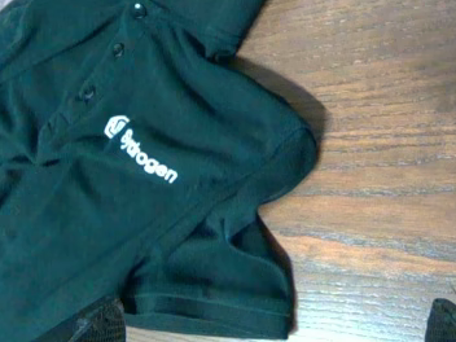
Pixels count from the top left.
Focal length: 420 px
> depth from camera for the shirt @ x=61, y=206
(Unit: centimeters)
38.2 cm.
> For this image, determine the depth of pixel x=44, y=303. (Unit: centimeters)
36.3 cm.
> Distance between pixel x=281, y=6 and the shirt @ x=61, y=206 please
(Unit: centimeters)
24.9 cm.
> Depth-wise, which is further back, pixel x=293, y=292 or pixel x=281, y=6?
Pixel x=281, y=6.
